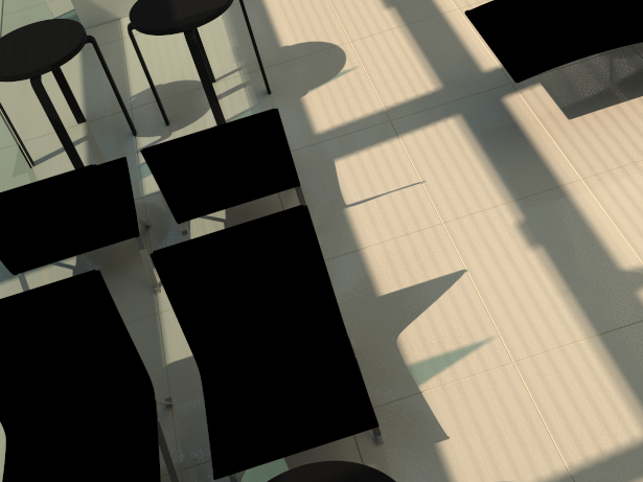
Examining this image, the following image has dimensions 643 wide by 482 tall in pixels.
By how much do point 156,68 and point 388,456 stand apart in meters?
4.24

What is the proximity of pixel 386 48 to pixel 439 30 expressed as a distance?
404 mm

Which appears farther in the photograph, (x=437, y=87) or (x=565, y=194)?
(x=437, y=87)

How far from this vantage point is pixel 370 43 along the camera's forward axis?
6.81 m

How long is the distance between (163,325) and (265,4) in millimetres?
3548

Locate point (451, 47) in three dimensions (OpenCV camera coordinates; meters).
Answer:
(0.90, -1.32, 6.52)

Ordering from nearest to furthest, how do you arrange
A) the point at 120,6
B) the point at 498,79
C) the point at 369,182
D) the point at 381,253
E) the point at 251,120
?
the point at 251,120 → the point at 381,253 → the point at 369,182 → the point at 498,79 → the point at 120,6

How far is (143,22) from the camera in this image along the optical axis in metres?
6.01

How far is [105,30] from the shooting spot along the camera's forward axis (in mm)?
7927

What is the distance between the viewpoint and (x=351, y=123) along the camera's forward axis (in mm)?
6072

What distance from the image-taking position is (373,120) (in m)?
6.04

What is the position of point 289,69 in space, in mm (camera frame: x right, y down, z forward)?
(-220, -1200, 6786)

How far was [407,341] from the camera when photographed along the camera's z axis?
14.7 feet

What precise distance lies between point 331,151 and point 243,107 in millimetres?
946

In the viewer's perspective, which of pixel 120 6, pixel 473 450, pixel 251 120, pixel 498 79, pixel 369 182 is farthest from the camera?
pixel 120 6

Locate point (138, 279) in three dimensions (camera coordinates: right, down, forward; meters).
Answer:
(-1.04, 0.23, 5.34)

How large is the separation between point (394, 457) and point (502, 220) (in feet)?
5.41

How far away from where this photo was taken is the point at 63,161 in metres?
6.51

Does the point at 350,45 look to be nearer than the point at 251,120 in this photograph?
No

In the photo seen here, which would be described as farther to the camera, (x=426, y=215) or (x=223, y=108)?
(x=223, y=108)

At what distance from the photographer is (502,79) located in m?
6.07

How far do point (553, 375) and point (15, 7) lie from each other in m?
5.86

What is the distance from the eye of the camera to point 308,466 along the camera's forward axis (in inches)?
121
